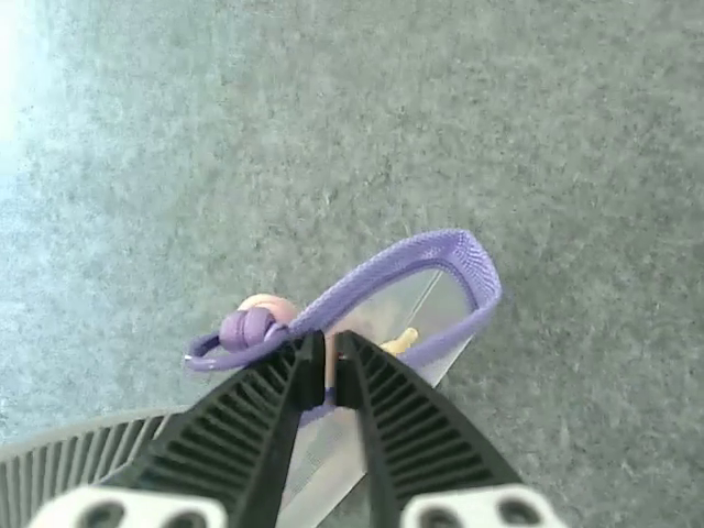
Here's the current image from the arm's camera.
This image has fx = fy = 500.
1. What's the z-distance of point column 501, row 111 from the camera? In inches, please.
It's roughly 13.2 in from the lens.
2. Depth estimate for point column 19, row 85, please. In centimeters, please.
About 47.2 cm.
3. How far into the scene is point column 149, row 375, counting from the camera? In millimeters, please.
Looks like 362 mm.
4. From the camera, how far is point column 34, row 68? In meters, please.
Around 0.471 m.
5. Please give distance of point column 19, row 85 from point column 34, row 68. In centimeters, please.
About 2.1 cm, straight-line.
